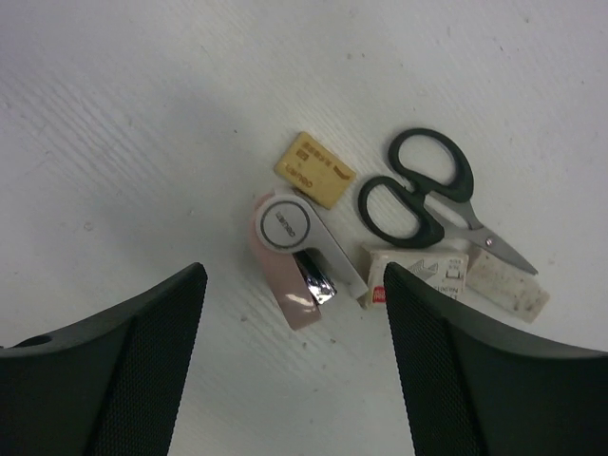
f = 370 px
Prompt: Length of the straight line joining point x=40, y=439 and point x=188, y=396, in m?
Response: ~0.142 metres.

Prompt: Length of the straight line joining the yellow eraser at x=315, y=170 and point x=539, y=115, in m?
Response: ~0.125 metres.

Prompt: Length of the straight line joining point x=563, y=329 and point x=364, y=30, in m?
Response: ~0.208 metres.

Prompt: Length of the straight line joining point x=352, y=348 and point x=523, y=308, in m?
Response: ~0.098 metres.

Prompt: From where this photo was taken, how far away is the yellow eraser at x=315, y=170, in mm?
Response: ~168 millimetres.

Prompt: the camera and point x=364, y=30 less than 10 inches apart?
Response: Yes.

